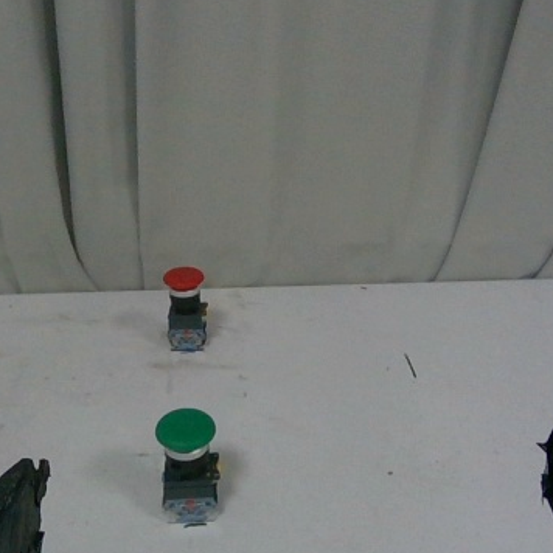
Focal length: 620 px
- the green button lateral side: Left.
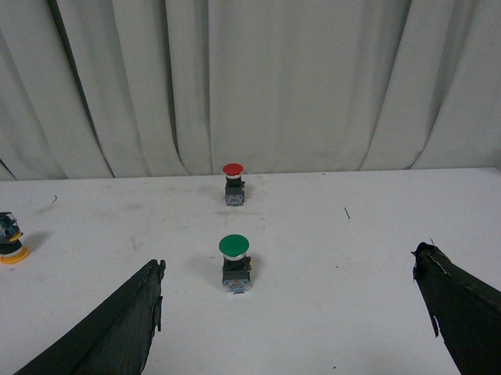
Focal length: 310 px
- the green button lateral side: Left.
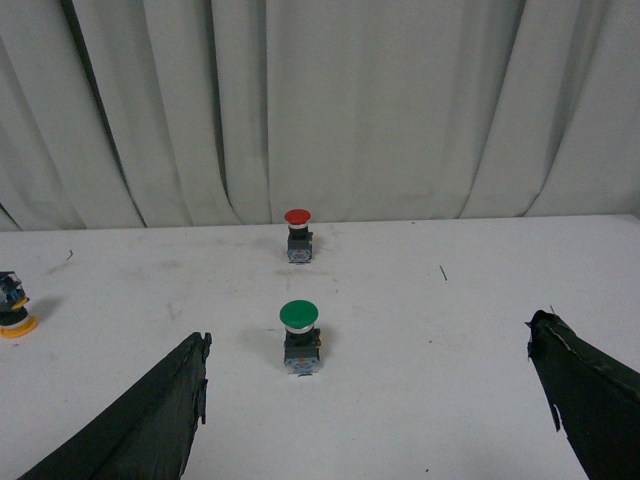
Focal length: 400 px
- the green button lateral side: Left.
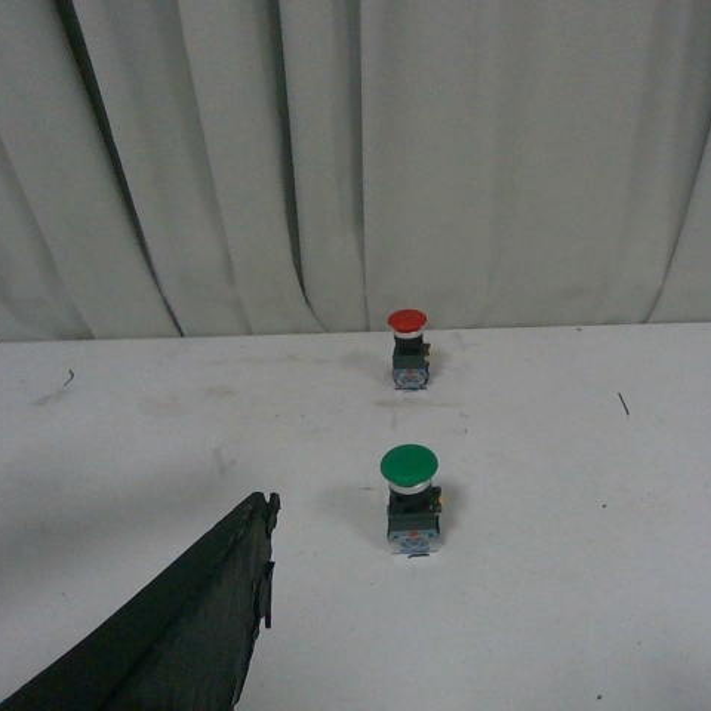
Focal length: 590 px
- the green button lateral side: Left.
